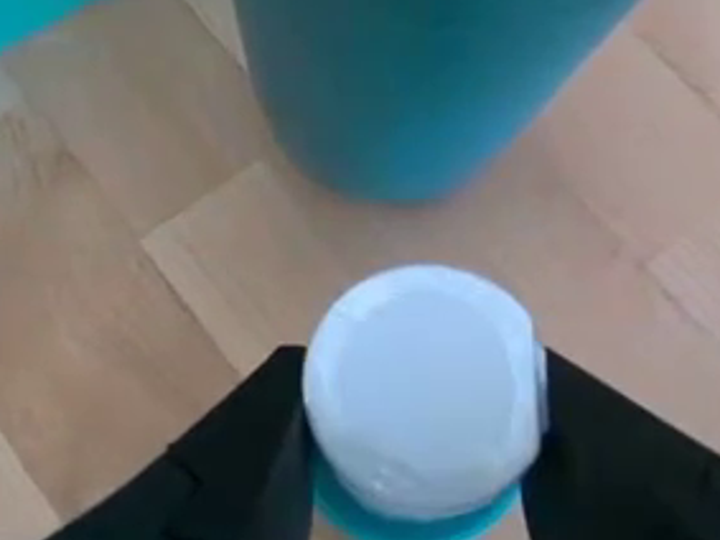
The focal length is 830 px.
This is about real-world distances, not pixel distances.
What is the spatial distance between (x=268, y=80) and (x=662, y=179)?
108mm

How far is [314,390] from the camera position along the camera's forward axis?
0.088 metres

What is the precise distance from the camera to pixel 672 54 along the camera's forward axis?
0.731 feet

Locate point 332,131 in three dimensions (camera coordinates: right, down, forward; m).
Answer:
(-0.006, -0.027, 0.162)

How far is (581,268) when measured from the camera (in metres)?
0.202

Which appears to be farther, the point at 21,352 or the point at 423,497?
the point at 21,352

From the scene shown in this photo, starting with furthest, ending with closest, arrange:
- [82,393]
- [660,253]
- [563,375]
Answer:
[660,253]
[82,393]
[563,375]

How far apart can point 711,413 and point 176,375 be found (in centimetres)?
12.3

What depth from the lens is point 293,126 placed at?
0.578 feet

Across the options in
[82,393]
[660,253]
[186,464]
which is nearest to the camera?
[186,464]

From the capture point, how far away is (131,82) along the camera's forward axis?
203 millimetres

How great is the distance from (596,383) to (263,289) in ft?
0.358

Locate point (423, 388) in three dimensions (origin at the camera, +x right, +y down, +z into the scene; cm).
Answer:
(0.7, 1.2, 8.7)

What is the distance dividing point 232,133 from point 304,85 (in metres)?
0.057

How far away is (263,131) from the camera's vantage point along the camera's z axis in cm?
20.3

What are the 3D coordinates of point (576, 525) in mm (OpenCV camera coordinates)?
(22, 26, 85)

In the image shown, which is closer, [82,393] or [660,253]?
[82,393]

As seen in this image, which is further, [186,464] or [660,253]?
[660,253]

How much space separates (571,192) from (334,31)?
0.103m

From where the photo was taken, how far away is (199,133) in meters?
0.201

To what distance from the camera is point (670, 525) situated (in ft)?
0.216

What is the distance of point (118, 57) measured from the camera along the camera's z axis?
20.5cm

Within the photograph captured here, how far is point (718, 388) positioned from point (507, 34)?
0.397ft
